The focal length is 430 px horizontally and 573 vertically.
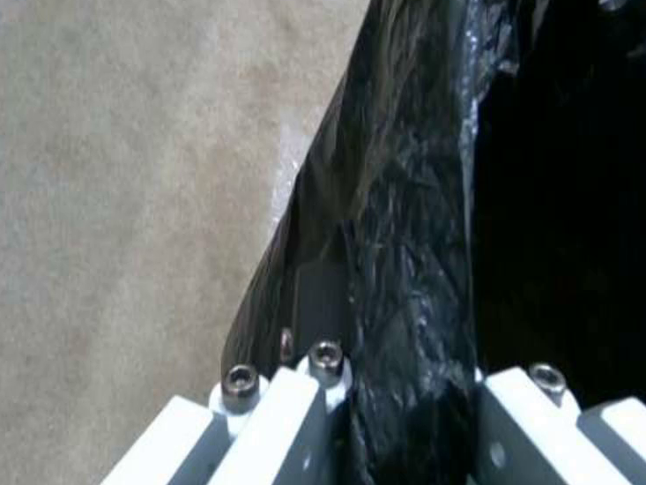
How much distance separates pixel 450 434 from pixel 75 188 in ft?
1.669

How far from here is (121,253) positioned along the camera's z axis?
47.9 cm

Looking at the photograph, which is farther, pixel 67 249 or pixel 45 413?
pixel 67 249

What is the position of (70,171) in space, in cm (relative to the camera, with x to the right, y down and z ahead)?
(-28.7, -6.1, 48.9)

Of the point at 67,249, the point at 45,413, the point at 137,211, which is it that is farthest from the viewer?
the point at 137,211

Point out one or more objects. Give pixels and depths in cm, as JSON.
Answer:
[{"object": "crinkly black liner", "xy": [403, 291], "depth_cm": 8.8}]

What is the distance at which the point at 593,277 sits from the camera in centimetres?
21.9

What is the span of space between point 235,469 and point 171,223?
0.488m

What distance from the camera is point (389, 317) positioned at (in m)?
0.088

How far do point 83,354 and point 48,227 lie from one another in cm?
11.3

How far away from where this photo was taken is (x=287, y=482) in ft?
0.228

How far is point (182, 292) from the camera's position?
496mm

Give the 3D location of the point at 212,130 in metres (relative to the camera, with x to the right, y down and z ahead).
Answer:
(-0.153, -0.117, 0.603)

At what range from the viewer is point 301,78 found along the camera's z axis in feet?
2.424

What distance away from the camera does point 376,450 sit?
0.082m

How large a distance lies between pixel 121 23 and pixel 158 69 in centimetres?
7.2

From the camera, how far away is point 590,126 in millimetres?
195

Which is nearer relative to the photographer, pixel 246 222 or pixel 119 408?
pixel 119 408
